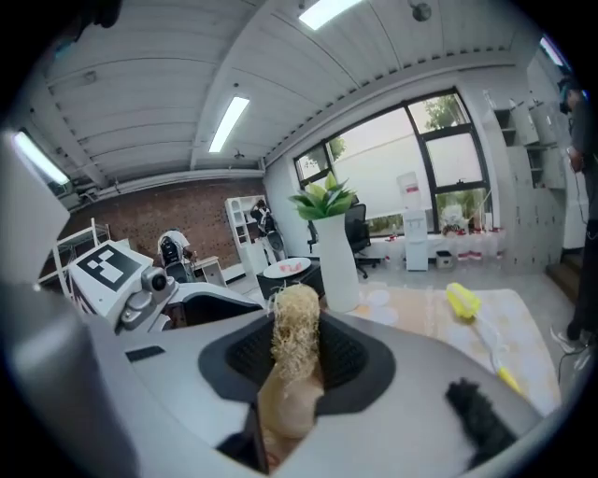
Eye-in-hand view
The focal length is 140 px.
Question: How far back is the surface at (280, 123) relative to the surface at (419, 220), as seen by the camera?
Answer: Just about 2.4 feet.

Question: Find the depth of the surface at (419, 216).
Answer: Around 4.8 feet.

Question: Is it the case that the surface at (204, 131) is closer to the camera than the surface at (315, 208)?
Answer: no

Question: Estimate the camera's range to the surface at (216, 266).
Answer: 8.4 feet from the camera.

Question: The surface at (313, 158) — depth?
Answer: Approximately 9.7 feet.

